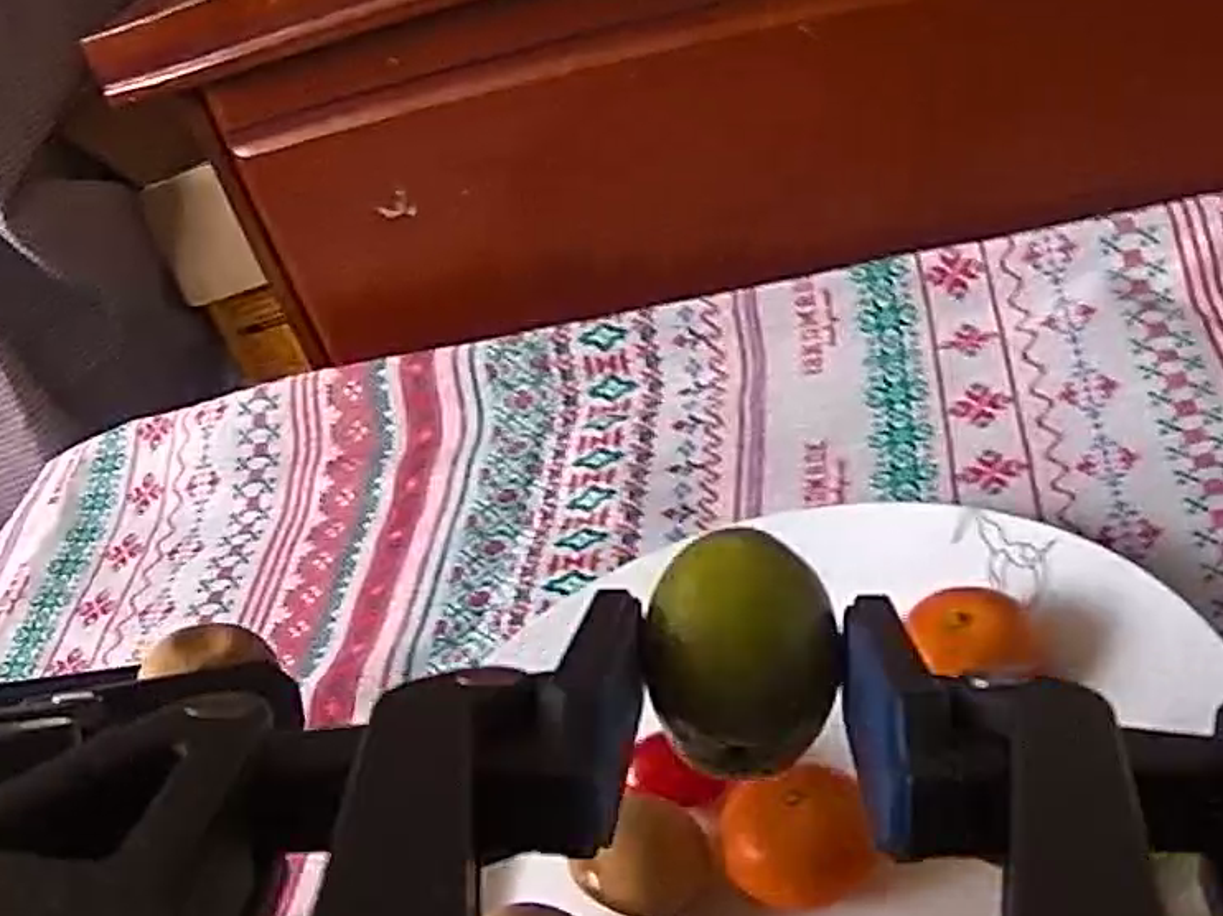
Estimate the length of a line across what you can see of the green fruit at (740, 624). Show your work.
Real span ≈ 3.0 cm
Edges: (740, 526), (740, 780)
Span in the image = 780 − 526 = 254 px
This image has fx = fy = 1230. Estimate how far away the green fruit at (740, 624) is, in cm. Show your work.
Depth = focal length × real span ÷ span in the image = 1230 × 3.0 ÷ 254 = 14.5 cm
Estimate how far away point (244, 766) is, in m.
0.081
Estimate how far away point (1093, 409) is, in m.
0.342
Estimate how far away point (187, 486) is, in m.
0.430
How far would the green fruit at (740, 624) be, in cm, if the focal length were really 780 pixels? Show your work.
Depth = focal length × real span ÷ span in the image = 780 × 3.0 ÷ 254 = 9.2 cm
